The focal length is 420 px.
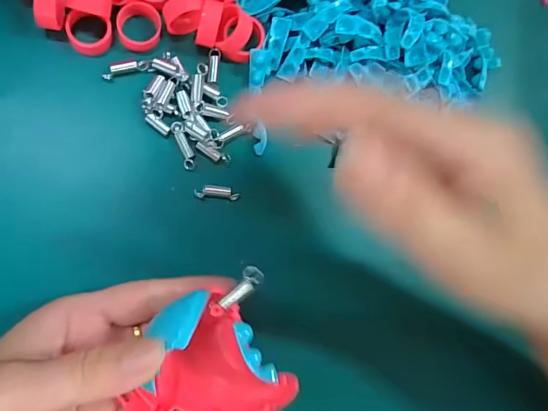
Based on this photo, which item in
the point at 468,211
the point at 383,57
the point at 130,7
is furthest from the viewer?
the point at 383,57

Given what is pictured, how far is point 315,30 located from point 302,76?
0.087ft

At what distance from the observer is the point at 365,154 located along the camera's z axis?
12.6cm

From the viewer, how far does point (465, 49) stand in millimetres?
288

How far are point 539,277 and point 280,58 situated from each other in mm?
174

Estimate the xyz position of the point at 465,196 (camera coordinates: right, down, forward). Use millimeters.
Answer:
(61, -3, 149)

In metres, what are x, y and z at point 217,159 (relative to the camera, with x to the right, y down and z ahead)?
(-0.035, -0.027, 0.245)

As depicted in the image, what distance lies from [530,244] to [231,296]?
10.9cm

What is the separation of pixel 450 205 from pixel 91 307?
153 millimetres

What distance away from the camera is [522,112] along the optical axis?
0.322 m

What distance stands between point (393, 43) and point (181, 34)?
12.4cm

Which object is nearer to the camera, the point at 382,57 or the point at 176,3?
the point at 176,3

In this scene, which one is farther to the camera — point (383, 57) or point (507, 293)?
point (383, 57)

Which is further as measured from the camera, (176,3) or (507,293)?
(176,3)

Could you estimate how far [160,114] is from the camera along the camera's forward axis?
0.236 m

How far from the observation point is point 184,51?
24.9 centimetres

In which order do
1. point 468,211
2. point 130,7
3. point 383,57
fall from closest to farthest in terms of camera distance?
point 468,211 → point 130,7 → point 383,57

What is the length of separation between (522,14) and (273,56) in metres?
0.191

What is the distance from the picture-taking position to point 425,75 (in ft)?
0.886

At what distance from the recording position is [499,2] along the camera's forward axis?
323 millimetres

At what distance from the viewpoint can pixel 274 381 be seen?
17.9 cm

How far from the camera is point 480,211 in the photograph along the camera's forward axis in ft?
0.491

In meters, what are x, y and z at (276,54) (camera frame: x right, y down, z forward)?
(0.000, -0.092, 0.258)
